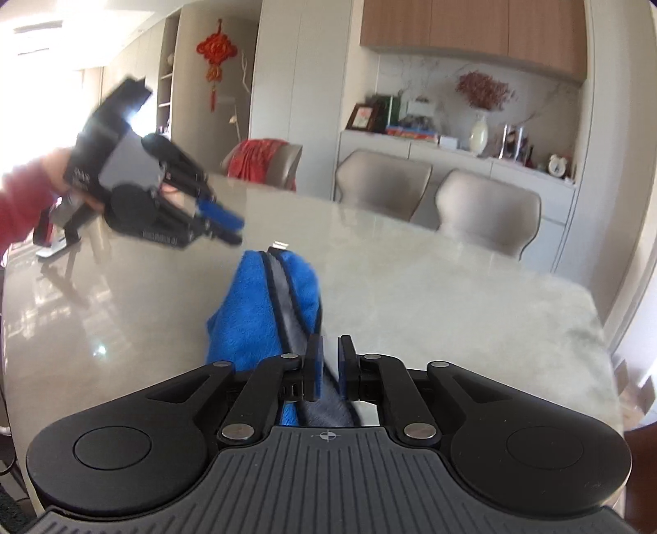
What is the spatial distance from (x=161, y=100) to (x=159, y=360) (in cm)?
358.0

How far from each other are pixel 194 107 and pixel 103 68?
3328 mm

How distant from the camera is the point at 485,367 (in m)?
0.319

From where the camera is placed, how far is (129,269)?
0.447 metres

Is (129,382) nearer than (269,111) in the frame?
Yes

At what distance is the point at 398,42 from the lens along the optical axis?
4.186 ft

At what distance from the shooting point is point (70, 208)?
0.219 metres

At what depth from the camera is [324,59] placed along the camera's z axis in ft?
4.768

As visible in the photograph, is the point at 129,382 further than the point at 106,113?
Yes

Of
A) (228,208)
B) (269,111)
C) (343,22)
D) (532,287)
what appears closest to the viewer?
(532,287)

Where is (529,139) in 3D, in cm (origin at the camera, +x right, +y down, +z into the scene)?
(104.7, -69.9, 126.7)

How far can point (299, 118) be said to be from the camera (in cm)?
168.9

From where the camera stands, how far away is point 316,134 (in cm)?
166.1

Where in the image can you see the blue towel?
[263,304]

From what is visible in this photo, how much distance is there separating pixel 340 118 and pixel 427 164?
61.3 centimetres

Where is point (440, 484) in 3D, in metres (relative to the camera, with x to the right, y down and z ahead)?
(0.019, 0.037, 0.042)

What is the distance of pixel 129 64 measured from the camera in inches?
115.44

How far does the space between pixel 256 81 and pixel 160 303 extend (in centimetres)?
194.3
